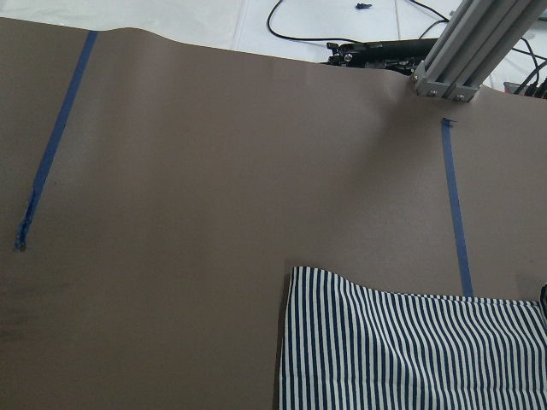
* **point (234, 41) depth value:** 60 cm
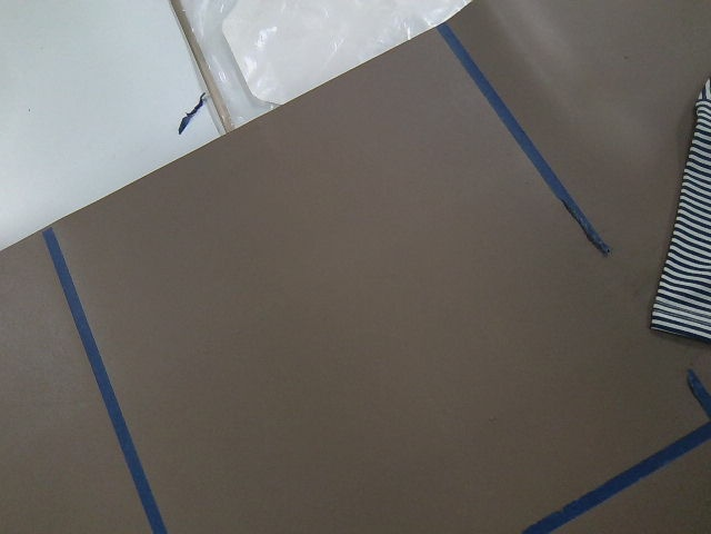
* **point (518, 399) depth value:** 39 cm
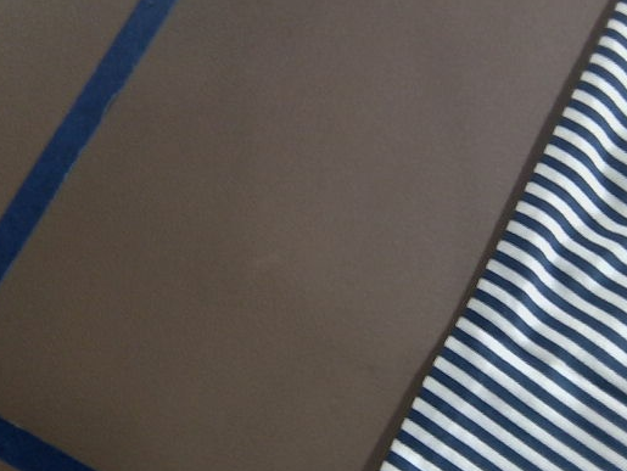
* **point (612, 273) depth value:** 16 cm
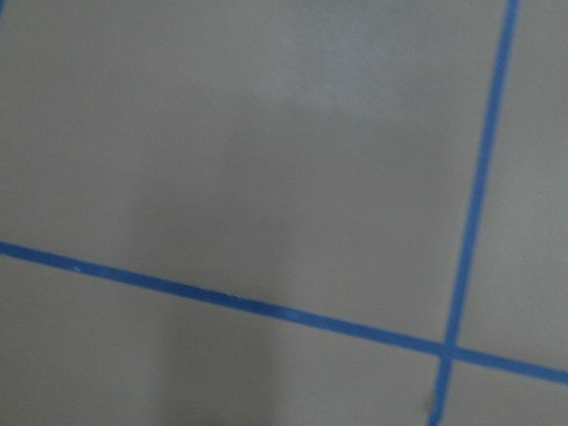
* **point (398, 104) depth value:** 34 cm
